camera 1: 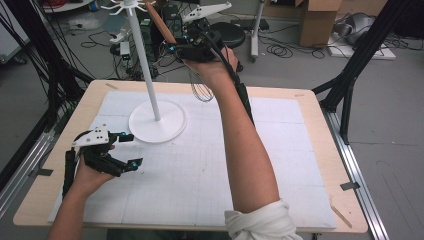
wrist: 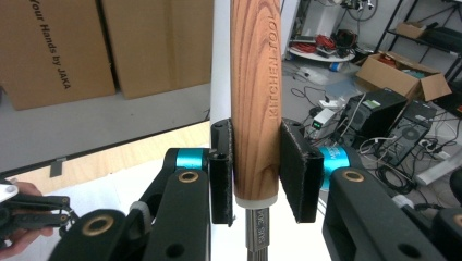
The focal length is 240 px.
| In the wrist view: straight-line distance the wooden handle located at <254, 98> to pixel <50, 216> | 1.0 ft |
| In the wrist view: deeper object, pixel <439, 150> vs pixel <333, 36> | pixel <333, 36> |
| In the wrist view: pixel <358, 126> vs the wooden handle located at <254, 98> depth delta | 4.5 ft |
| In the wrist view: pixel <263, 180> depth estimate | 0.3 ft |
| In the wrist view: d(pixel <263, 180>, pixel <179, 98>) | 6.1 ft |
